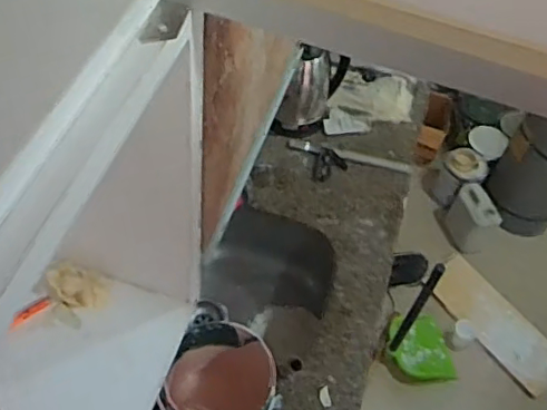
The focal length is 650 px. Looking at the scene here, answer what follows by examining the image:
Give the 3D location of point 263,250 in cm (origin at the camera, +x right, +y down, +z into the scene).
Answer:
(-2.5, 11.1, 160.7)

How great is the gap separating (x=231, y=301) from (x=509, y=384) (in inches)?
46.67

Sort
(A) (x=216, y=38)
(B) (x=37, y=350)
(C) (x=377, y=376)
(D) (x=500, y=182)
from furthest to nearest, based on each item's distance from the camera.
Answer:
(D) (x=500, y=182), (C) (x=377, y=376), (B) (x=37, y=350), (A) (x=216, y=38)

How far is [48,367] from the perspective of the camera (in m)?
0.52

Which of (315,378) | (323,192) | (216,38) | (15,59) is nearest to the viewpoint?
(15,59)

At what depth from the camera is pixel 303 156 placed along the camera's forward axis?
1610 millimetres

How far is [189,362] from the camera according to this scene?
1.17m

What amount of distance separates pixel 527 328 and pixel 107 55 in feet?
7.54

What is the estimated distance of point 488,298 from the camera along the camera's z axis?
236.4cm

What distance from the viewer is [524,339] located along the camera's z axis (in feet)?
7.56

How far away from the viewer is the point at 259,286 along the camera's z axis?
1.60 metres

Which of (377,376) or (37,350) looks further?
(377,376)

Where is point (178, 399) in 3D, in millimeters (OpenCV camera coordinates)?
(-167, 341, 1156)

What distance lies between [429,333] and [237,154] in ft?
5.86

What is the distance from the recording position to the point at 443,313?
2.32 meters

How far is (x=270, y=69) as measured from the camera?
64.7cm

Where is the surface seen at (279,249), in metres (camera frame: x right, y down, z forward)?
(0.014, 0.108, 1.612)

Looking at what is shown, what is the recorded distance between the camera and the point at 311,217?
145.3cm

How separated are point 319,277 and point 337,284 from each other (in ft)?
0.75

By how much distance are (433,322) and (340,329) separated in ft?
3.55

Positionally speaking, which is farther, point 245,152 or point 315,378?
point 315,378

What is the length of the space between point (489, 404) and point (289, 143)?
1240 mm

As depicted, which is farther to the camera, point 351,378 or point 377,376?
point 377,376
